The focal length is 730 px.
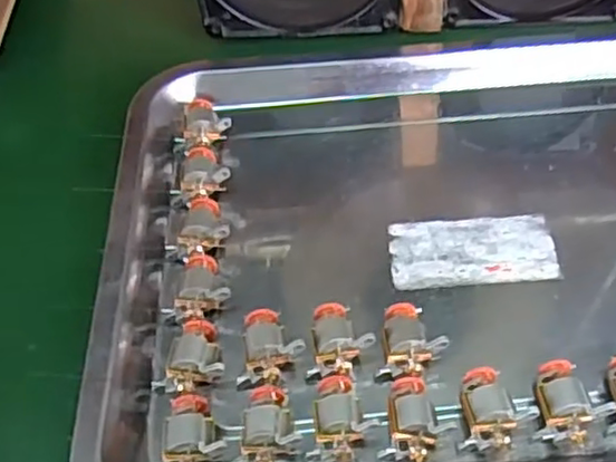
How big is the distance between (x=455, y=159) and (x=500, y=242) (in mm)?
275

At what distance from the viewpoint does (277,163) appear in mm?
601

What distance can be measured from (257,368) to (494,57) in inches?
11.14

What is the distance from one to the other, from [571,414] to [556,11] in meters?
0.276

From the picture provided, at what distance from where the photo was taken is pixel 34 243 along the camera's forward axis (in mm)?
394

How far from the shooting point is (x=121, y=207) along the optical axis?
14.09 inches

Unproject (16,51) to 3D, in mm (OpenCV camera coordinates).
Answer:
(-198, -123, 517)

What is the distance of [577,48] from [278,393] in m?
0.298

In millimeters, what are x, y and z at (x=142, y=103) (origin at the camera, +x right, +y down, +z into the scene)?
(-88, -69, 401)

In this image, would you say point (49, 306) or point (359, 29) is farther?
point (359, 29)

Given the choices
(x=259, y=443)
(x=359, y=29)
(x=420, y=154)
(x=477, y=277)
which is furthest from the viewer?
(x=420, y=154)

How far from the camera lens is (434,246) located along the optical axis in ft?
1.135

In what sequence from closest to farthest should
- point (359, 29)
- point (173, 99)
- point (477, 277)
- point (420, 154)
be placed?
point (477, 277), point (173, 99), point (359, 29), point (420, 154)

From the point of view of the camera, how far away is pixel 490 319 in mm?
619

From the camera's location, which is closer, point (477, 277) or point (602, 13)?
point (477, 277)

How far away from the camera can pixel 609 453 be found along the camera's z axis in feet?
0.927

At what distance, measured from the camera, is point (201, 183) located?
0.369 m

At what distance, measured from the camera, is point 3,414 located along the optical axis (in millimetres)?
314

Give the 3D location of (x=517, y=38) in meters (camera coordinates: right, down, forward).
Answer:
(0.139, -0.127, 0.467)

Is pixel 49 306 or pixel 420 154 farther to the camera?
pixel 420 154

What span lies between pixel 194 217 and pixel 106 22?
0.892 ft

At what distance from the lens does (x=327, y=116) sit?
1.696 feet

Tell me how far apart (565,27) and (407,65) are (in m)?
0.105
